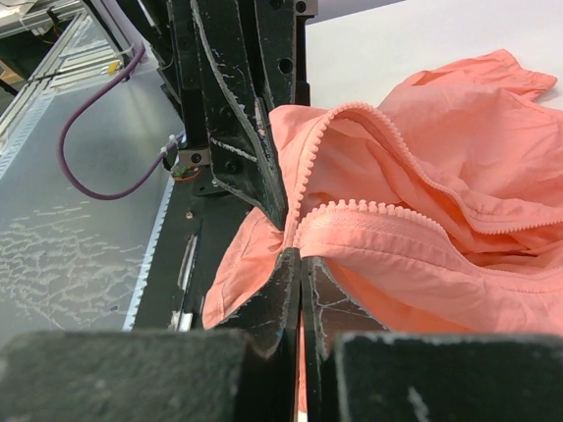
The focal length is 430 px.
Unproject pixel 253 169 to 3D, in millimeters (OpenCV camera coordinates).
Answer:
(-14, -21, 214)

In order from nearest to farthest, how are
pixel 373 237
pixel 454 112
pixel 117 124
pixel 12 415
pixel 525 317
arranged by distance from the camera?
pixel 12 415 < pixel 373 237 < pixel 525 317 < pixel 454 112 < pixel 117 124

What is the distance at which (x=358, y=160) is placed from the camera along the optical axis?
0.712 ft

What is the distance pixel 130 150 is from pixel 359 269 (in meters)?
0.578

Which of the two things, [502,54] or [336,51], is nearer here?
[502,54]

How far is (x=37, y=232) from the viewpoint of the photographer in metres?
0.603

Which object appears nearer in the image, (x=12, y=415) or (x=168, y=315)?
(x=12, y=415)

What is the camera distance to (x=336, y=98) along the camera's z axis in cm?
58.7

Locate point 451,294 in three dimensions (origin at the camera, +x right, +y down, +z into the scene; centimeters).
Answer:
(7.3, 3.6, 17.7)

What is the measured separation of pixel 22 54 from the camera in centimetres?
129.3

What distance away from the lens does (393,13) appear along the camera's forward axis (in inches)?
26.67

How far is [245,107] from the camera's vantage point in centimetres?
20.2

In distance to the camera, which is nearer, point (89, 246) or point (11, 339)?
point (11, 339)

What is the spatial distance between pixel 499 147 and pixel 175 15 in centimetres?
29.6

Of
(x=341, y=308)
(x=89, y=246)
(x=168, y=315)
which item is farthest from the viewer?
(x=89, y=246)

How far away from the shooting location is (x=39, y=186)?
674 millimetres

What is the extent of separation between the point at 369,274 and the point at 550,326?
10.4 cm

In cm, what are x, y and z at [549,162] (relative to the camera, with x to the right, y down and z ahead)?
(22.8, -4.1, 34.6)

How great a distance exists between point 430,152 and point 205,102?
233 millimetres

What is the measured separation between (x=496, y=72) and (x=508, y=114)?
16.1cm

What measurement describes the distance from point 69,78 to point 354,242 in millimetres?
929

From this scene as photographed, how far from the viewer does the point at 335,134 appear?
20.5 centimetres

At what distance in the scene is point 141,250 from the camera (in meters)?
0.518
